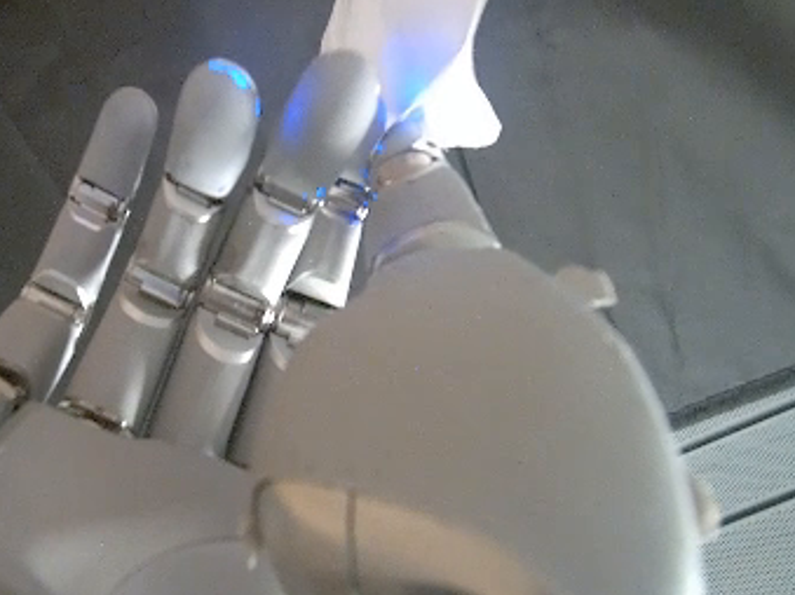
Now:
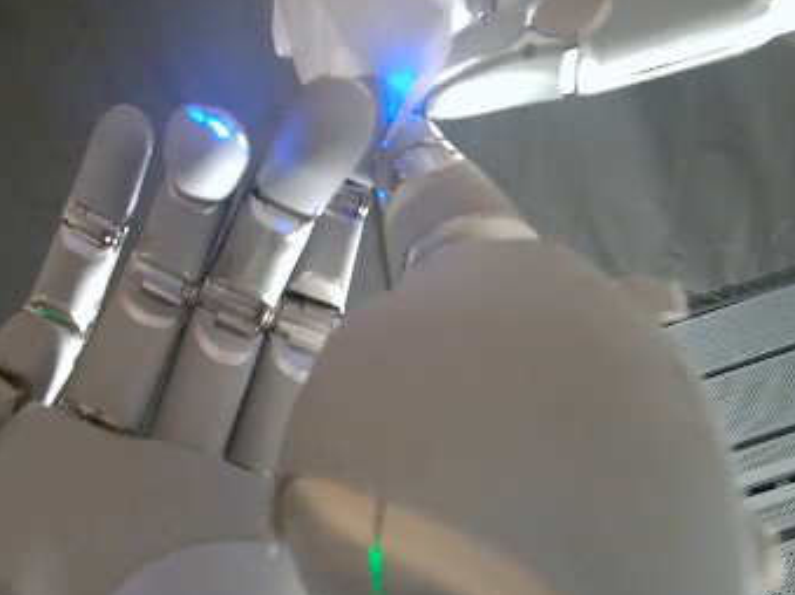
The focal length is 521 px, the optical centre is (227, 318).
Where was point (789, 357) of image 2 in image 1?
out of view
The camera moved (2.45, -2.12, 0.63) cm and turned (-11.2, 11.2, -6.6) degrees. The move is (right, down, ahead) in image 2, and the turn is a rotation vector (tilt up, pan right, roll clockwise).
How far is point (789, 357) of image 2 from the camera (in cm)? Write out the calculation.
Match in image 1: out of view, so can't triangulate
Estimated depth ≈ 134.2 cm
